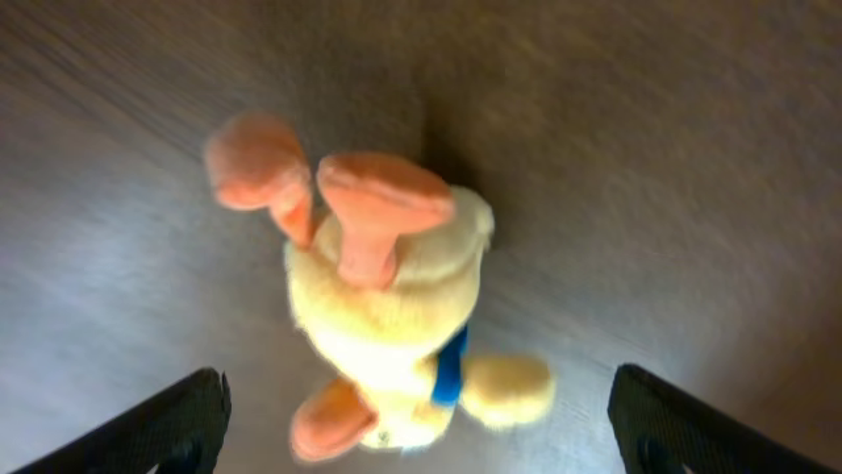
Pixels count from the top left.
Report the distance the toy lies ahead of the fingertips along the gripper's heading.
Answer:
34mm
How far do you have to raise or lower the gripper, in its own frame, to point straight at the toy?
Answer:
16mm up
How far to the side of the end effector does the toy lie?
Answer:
10mm to the left
